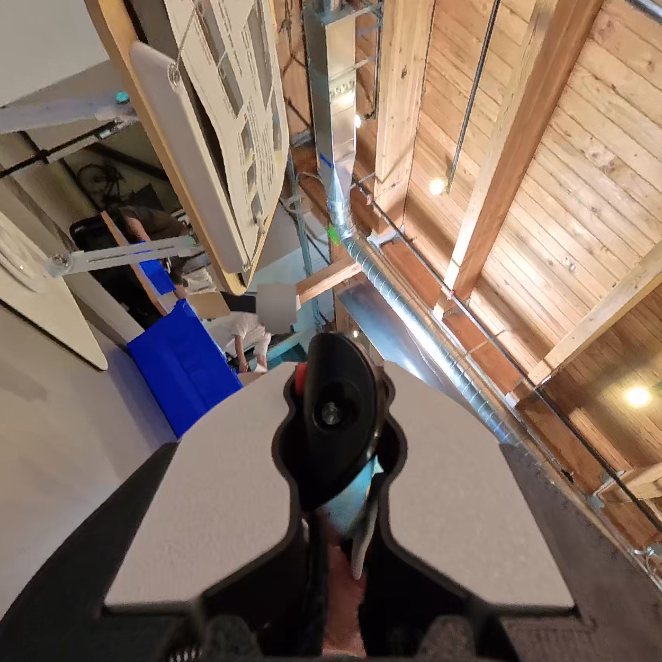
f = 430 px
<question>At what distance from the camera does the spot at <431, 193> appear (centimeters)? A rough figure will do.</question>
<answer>464 centimeters</answer>
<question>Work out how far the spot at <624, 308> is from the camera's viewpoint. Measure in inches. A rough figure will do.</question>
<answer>108 inches</answer>
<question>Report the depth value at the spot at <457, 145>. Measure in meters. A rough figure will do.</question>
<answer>3.85 meters</answer>
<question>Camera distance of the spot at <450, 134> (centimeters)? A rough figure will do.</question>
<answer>399 centimeters</answer>
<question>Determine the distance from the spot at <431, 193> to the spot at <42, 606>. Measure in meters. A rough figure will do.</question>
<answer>4.91 meters</answer>
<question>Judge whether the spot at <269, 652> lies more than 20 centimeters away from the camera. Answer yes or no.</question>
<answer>no</answer>
